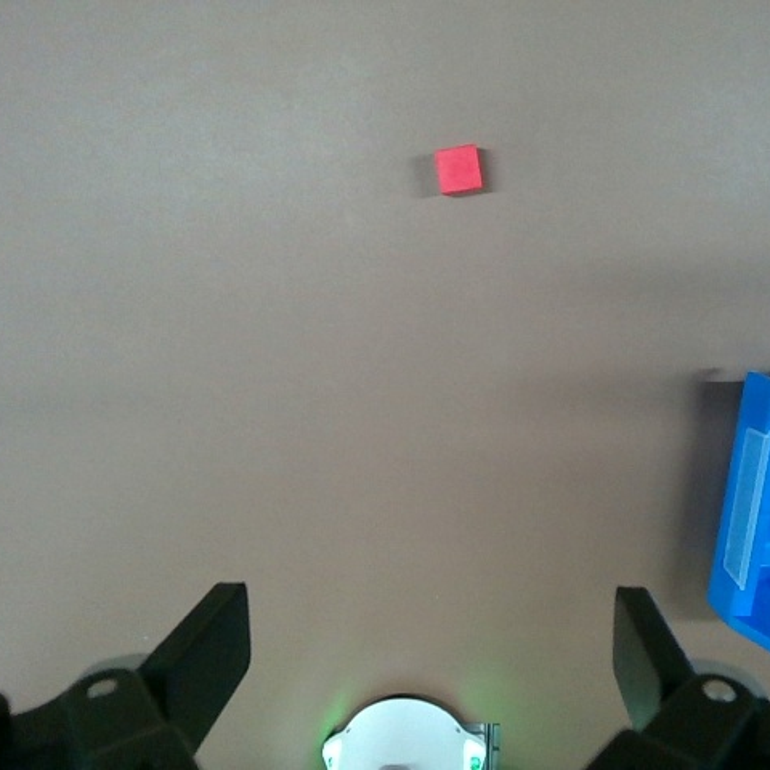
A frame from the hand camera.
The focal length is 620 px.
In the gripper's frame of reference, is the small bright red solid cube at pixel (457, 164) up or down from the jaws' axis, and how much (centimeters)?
up: 21.8 cm
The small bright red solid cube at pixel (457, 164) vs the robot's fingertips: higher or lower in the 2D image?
higher
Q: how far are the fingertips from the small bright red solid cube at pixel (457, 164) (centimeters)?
42.6 cm
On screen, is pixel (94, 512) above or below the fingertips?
above
